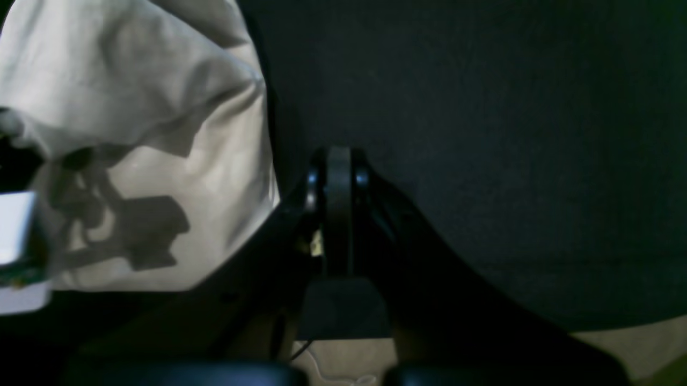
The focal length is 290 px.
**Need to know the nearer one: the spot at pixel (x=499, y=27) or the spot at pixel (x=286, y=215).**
The spot at pixel (x=286, y=215)

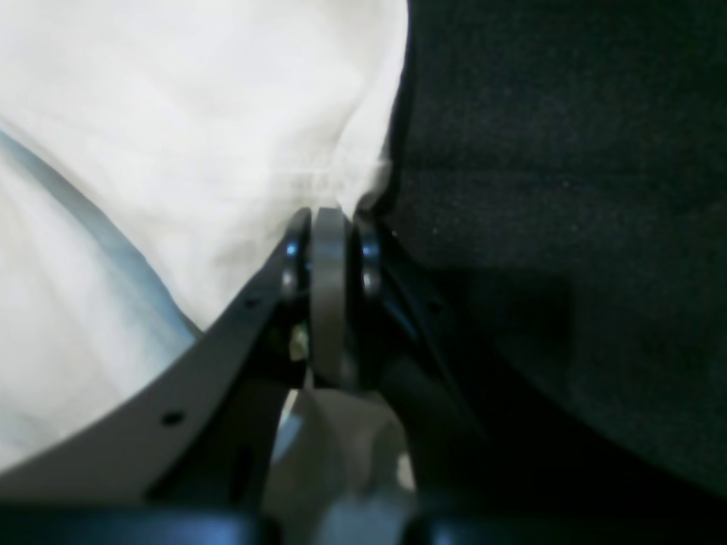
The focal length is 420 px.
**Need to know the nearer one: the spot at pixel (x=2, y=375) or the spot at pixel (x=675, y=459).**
The spot at pixel (x=675, y=459)

